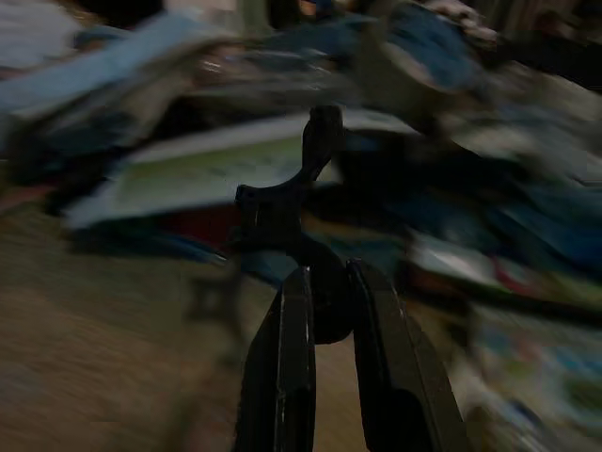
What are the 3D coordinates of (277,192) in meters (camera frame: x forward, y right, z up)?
(0.136, -0.009, 0.010)

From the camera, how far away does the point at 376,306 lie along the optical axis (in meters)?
0.08

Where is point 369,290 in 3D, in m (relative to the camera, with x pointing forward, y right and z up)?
(0.090, 0.016, -0.016)

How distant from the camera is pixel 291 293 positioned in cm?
8.9

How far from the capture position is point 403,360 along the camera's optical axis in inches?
2.81

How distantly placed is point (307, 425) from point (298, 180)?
89 millimetres

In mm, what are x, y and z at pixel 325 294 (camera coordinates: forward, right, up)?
(106, 7, -20)

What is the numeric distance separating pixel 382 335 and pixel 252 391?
0.088 feet

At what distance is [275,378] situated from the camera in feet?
0.23

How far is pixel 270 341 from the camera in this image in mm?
76

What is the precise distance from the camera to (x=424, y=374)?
0.07 meters

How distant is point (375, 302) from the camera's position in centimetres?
8.6

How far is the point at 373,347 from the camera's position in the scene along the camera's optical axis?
76 mm

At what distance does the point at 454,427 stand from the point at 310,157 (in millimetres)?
100

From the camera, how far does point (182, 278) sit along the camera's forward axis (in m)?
0.22
